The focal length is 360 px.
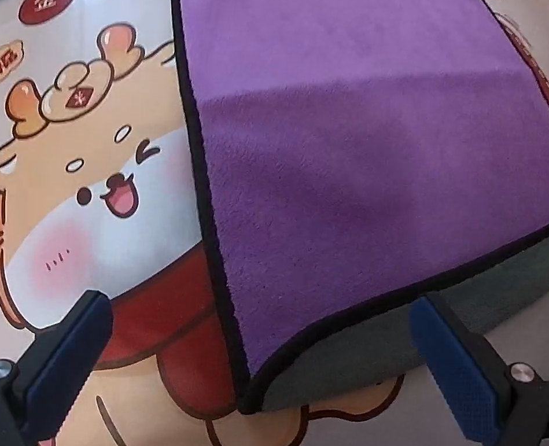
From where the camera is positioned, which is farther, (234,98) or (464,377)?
(234,98)

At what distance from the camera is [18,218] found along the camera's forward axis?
0.159 m

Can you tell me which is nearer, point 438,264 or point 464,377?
point 464,377

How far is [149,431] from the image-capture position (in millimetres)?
141

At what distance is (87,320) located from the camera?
0.309ft

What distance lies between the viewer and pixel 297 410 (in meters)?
0.153

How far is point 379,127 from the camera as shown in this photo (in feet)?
0.636

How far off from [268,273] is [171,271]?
46mm

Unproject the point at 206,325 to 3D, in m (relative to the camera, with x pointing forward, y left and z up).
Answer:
(0.159, 0.031, -0.048)

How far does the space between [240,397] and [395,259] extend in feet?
0.328

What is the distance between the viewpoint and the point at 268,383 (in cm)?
13.4

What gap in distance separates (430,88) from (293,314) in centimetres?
16.8

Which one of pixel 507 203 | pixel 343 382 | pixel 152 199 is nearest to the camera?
pixel 343 382

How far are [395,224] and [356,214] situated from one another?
0.023 meters

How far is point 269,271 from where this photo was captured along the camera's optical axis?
6.49 inches

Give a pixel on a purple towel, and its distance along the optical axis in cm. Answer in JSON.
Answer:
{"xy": [364, 125], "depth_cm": 19.3}

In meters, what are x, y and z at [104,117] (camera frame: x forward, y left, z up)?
(0.181, 0.097, 0.059)

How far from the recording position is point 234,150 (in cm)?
17.9
